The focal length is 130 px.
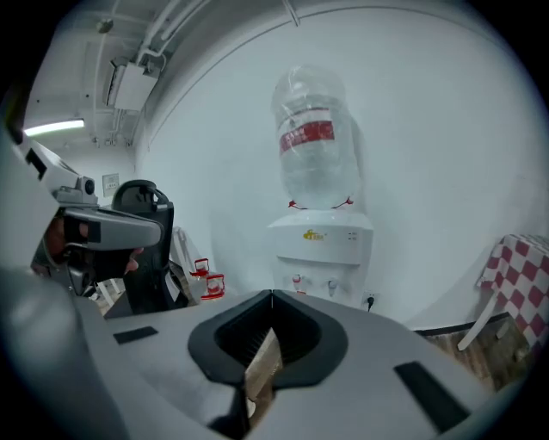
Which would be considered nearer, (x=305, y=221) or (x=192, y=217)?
(x=305, y=221)

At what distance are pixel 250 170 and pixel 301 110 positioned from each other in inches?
17.95

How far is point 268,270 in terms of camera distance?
0.81 metres

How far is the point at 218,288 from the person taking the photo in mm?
595

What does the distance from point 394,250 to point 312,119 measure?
0.60 metres

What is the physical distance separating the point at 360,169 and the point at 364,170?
0.01 meters

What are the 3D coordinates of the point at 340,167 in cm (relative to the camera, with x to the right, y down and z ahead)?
(17.6, -14.1, 31.5)

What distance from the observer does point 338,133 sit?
29.3 centimetres

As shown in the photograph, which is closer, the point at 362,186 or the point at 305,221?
the point at 305,221

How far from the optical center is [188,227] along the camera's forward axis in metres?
1.21

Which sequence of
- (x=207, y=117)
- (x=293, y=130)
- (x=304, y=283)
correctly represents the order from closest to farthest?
(x=293, y=130) → (x=304, y=283) → (x=207, y=117)

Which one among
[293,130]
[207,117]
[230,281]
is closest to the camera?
[293,130]

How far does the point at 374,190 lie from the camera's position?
0.44 metres

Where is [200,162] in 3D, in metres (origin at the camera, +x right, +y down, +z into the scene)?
(-0.584, -0.456, 0.900)

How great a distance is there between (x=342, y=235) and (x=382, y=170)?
36.6 centimetres

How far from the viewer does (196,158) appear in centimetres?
91.2

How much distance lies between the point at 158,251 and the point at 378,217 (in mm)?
1082

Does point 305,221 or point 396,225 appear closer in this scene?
point 305,221

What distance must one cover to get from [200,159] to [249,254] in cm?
80.9

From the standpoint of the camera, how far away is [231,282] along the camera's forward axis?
3.456ft

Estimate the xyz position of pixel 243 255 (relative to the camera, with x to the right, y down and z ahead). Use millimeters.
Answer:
(-222, 249, 886)

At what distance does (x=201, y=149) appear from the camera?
0.86m

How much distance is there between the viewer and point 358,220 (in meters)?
0.30
